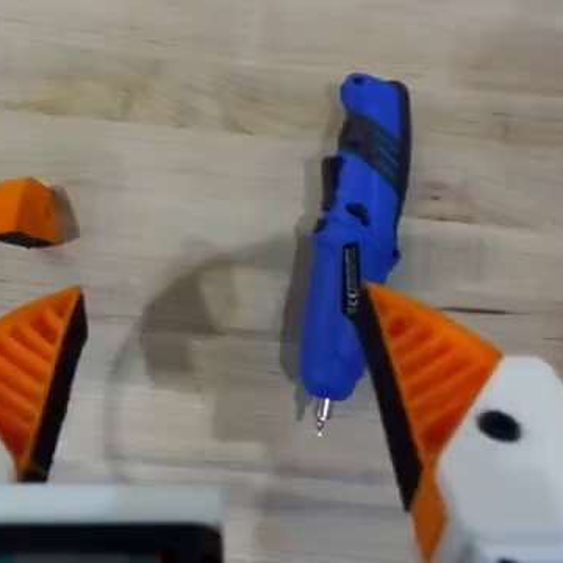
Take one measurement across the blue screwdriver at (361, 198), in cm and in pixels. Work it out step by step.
Real size ≈ 20.2 cm
Edges: (335, 401), (377, 78)
Apparent size = √((377 - 335)² + (401 - 78)²) = 326 px
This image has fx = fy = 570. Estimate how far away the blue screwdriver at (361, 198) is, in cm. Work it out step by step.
Depth = focal length × real size / apparent size = 570 × 20.2 / 326 = 35.3 cm
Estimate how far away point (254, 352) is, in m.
0.386
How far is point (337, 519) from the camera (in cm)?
38.3
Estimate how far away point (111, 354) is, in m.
0.386
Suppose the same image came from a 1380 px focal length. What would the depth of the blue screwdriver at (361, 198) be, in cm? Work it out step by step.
Depth = focal length × real size / apparent size = 1380 × 20.2 / 326 = 85.5 cm
